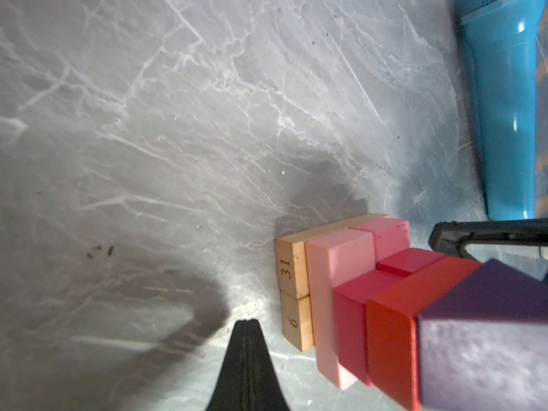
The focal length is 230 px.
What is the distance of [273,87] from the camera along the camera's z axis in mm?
113

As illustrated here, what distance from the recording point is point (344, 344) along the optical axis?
97mm

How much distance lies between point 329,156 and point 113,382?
13.9 cm

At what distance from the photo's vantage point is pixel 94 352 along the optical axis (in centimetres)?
7.5

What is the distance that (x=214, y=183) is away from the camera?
0.098 meters

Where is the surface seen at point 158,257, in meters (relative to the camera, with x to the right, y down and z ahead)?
(-0.045, 0.019, 0.086)

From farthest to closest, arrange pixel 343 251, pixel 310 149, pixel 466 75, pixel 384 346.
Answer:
pixel 466 75 > pixel 310 149 > pixel 343 251 > pixel 384 346

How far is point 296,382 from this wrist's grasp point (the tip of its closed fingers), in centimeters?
5.9

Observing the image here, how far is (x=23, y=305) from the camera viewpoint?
6.3 cm

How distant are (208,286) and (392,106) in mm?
165

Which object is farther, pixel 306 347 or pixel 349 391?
pixel 349 391

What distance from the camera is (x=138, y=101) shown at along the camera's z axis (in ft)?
0.261

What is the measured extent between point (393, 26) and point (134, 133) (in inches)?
7.28

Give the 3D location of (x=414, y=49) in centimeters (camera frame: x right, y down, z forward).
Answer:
(10.4, -10.9, 18.5)

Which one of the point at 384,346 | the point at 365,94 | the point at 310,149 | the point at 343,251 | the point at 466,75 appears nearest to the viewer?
the point at 384,346

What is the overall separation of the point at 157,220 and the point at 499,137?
29.4 centimetres

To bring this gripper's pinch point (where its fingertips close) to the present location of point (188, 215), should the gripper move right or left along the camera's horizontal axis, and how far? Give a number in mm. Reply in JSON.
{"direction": "left", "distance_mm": 23}

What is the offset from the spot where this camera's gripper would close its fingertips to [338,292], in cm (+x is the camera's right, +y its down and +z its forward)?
(3.7, -1.7, 0.2)

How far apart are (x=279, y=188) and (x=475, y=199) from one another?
0.800 ft

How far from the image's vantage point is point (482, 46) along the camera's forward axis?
212mm

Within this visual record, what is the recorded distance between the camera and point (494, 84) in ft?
0.717

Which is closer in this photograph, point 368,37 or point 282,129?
point 282,129

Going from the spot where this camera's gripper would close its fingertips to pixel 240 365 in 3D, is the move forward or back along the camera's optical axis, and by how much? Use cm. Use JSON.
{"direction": "back", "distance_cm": 2.5}

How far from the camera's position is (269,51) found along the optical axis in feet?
0.366

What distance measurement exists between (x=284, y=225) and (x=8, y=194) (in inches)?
4.13

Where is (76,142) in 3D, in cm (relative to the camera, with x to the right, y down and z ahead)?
(-6.6, -2.0, 6.9)

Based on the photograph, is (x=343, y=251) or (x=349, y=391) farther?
(x=349, y=391)
